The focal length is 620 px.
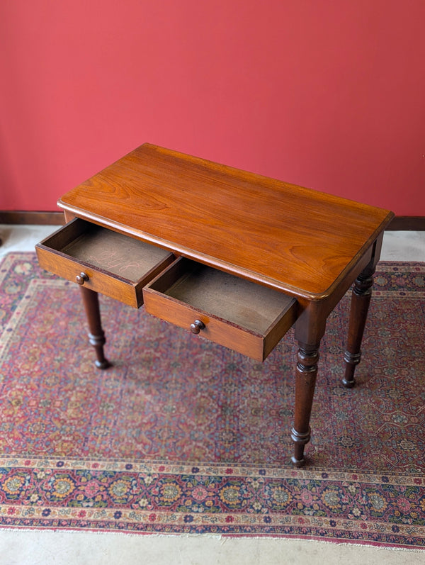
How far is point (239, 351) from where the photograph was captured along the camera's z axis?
161cm

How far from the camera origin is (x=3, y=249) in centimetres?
306

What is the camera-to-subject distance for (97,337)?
2332 millimetres

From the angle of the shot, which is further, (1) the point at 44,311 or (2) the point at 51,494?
(1) the point at 44,311

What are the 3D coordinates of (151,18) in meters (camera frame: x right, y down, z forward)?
(-0.25, -1.09, 2.57)

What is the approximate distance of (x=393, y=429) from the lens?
214 centimetres

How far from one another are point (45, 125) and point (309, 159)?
1.25m

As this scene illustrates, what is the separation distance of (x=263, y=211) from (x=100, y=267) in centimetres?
52

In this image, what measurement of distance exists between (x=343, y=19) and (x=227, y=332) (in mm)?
1536

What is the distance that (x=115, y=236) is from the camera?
2004 millimetres

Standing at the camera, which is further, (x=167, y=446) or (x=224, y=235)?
(x=167, y=446)

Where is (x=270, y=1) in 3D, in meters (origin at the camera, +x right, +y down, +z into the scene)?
(0.23, -1.11, 2.46)

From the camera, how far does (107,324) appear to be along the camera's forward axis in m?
2.62

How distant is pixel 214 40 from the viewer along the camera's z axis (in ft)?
8.48

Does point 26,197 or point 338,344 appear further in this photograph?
point 26,197

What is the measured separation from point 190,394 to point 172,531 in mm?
536

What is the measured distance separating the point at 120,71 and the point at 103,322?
1099 millimetres

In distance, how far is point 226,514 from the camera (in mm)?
1922

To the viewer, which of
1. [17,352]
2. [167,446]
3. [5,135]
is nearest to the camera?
[167,446]

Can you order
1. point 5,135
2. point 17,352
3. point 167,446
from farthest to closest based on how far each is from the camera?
point 5,135 > point 17,352 > point 167,446

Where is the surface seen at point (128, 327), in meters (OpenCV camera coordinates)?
(-0.35, 0.19, 2.59)

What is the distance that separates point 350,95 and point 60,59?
1.28 m

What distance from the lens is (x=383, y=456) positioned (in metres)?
2.06
